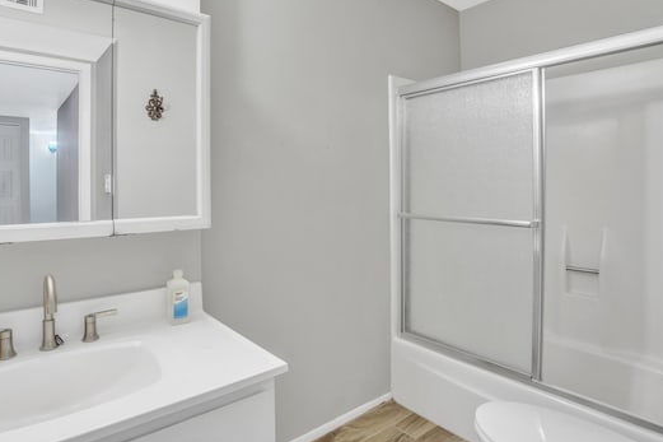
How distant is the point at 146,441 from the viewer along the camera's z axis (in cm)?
83

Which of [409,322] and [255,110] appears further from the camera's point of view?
[409,322]

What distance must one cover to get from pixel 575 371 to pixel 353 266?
1434 mm

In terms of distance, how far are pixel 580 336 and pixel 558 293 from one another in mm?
257

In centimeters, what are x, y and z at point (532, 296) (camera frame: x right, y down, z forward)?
(86, 32, 175)

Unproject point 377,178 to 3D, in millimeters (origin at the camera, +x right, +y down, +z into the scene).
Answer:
(246, -230, 2141)

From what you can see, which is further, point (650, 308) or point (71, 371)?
point (650, 308)

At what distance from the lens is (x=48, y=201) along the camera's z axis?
42.3 inches

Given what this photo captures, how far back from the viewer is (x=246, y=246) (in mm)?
1633

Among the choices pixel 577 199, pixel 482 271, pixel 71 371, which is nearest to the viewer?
pixel 71 371

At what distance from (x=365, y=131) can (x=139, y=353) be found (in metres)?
1.46

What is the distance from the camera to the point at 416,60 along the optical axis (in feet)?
7.63

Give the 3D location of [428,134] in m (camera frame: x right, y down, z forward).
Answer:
(0.51, -0.46, 2.08)

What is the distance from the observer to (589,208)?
2273mm

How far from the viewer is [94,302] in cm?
121

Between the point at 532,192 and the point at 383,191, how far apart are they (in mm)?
737

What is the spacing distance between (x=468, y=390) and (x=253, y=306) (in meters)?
1.11

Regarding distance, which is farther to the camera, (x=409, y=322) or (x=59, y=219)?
(x=409, y=322)

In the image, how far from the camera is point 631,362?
217 centimetres

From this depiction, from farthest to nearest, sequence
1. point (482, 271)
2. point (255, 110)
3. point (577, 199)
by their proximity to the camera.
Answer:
point (577, 199)
point (482, 271)
point (255, 110)

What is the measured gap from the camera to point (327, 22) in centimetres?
186

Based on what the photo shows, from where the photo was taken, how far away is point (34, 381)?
102 centimetres

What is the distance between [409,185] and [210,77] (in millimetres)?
1207
